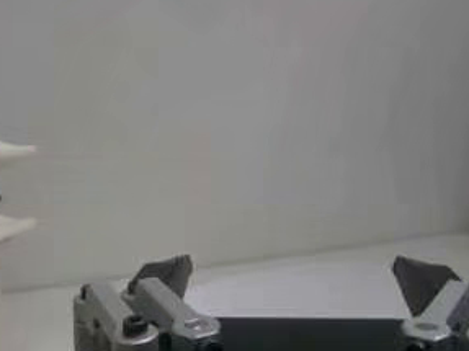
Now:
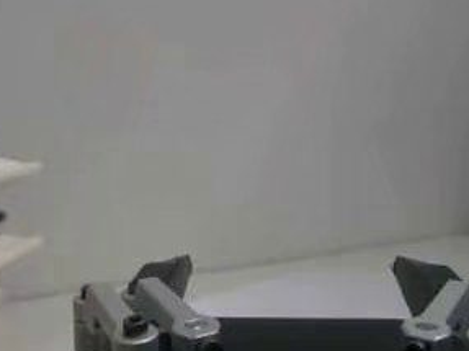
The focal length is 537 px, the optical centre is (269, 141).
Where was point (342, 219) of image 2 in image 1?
[340, 216]
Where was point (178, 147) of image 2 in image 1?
[178, 142]
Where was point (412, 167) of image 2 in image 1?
[410, 164]
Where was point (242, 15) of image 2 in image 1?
[242, 12]
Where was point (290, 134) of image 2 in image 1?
[288, 130]
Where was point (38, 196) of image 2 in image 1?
[39, 189]
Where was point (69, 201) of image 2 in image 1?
[69, 194]
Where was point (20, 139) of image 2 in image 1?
[22, 132]
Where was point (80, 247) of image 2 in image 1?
[79, 239]
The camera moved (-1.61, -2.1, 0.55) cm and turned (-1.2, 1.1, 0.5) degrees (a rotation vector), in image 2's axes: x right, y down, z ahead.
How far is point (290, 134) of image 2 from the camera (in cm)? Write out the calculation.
Match in image 1: (288, 130)
Lens distortion: small
Without the rotation = (288, 130) rotated by (1.2, -1.1, -0.5) degrees = (278, 119)
Disparity in y = 119 - 134 = -15 px
Pixels from centre = 119 - 141 = -22 px
Depth = (focal length * move down - pixels from centre * move ahead) / disparity = (537 * (-2.1) - (-22) * 0.55) / (-15) = (-1127.7 - (-12.1)) / (-15) = -1115.6 / (-15) = 74.4 cm
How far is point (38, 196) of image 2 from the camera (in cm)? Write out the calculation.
Match in image 1: (39, 189)
Lens distortion: small
Without the rotation = (39, 189) rotated by (1.2, -1.1, -0.5) degrees = (27, 180)
Disparity in y = 180 - 196 = -16 px
Pixels from centre = 180 - 141 = 39 px
Depth = (focal length * move down - pixels from centre * move ahead) / disparity = (537 * (-2.1) - 39 * 0.55) / (-16) = (-1127.7 - 21.45) / (-16) = -1149.15 / (-16) = 71.8 cm
